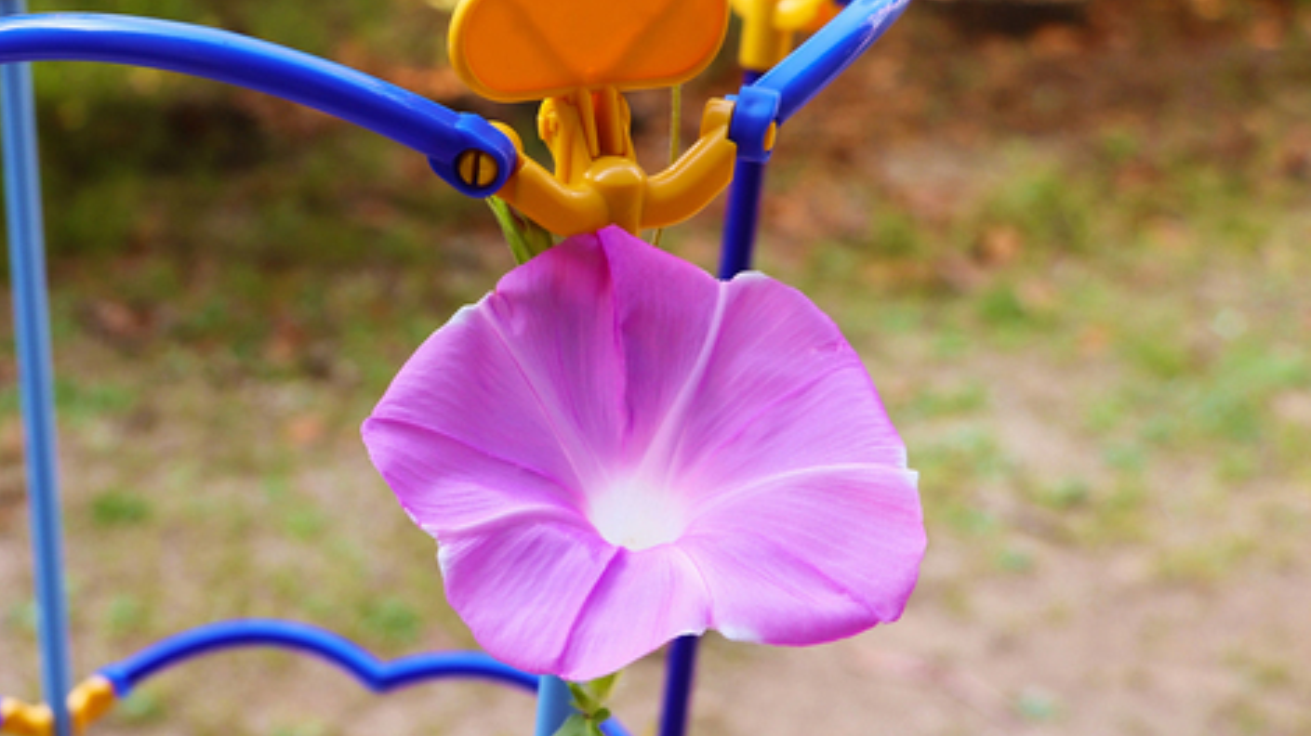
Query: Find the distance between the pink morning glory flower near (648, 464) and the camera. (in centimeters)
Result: 38.6 cm
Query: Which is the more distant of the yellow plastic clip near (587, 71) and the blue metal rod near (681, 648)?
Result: The blue metal rod
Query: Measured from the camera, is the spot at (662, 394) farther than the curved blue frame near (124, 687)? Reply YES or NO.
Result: NO
